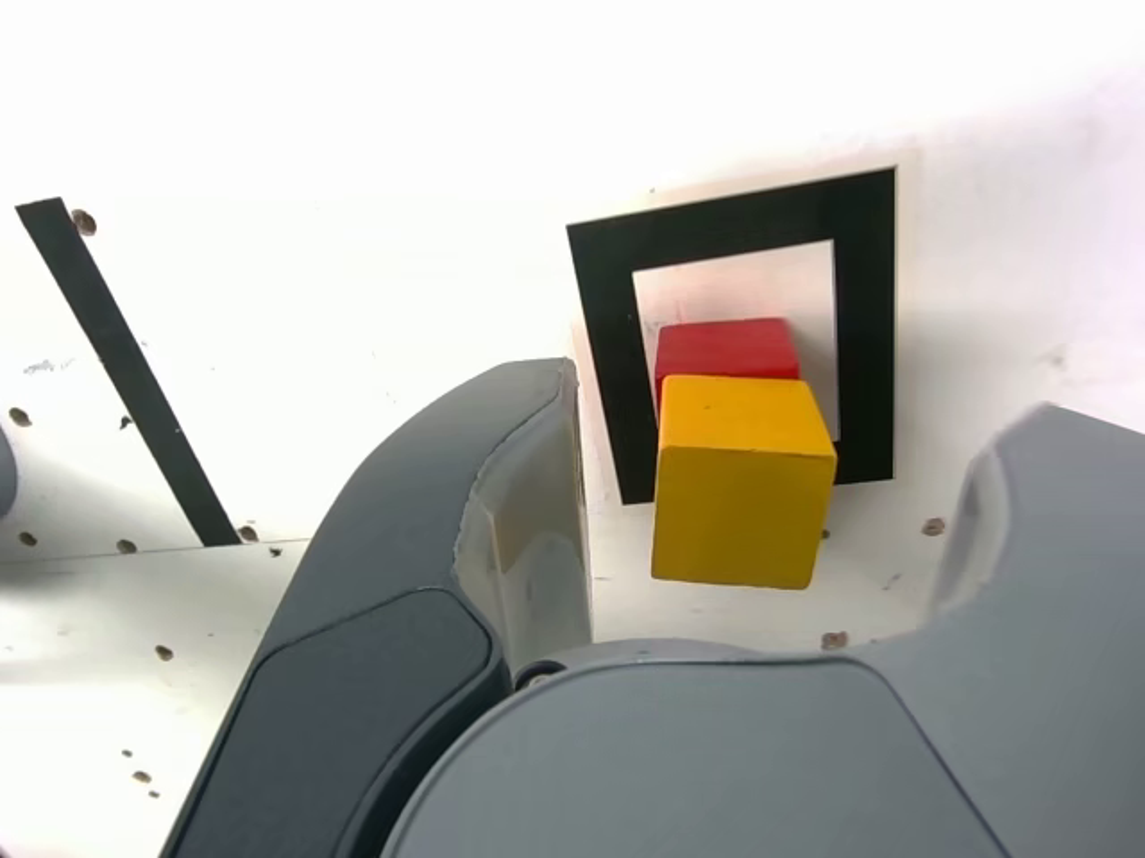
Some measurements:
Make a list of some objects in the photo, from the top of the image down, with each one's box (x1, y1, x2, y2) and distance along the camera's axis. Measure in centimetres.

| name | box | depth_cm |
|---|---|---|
| red cube | [655, 318, 800, 411] | 20.4 |
| yellow cube | [651, 375, 835, 590] | 15.8 |

